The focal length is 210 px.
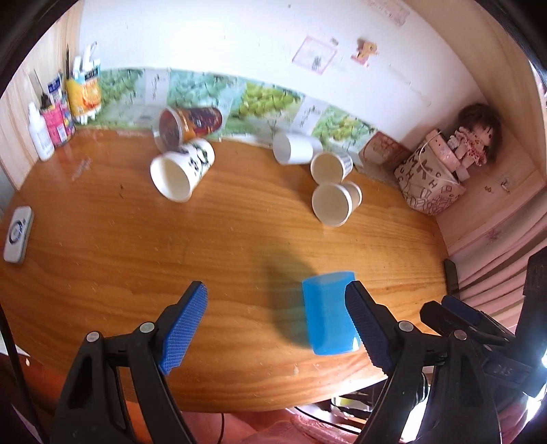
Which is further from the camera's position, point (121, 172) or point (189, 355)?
point (121, 172)

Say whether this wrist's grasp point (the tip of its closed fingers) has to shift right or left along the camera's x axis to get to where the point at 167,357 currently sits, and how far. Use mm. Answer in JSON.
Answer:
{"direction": "left", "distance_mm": 42}

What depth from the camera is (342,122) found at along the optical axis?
0.460 meters

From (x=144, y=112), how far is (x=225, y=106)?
0.193 m

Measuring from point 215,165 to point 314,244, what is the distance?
0.216m

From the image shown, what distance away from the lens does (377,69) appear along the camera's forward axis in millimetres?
323

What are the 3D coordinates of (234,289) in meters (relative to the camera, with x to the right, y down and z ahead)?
(-0.050, 0.078, 0.256)

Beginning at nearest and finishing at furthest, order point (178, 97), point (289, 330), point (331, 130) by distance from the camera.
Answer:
point (289, 330) → point (178, 97) → point (331, 130)

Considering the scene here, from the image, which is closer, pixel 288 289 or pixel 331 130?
pixel 288 289

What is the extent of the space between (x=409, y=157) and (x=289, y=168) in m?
0.413

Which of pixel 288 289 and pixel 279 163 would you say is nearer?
pixel 288 289

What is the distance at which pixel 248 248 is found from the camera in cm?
29.3

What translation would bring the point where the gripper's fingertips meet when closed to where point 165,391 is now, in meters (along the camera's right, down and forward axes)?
(-0.034, 0.016, -0.087)

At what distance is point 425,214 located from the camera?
0.561m

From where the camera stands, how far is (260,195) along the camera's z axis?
0.348m

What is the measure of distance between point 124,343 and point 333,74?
1.687ft

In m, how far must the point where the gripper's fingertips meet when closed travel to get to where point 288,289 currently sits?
0.161

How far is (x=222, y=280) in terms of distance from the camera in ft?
0.843

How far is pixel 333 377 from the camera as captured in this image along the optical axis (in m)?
0.234

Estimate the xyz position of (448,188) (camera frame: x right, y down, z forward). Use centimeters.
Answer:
(50.5, -11.5, 44.7)

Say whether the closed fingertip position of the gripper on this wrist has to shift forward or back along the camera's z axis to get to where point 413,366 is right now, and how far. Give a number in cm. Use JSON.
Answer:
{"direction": "back", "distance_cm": 8.1}

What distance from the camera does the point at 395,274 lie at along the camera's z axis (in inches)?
14.69

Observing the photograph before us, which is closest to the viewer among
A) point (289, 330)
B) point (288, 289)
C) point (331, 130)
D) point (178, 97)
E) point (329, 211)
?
point (289, 330)

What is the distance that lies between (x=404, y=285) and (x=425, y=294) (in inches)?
3.70

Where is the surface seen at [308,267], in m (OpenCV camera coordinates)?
(0.052, 0.059, 0.312)

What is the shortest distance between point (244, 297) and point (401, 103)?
558mm

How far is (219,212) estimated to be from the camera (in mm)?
304
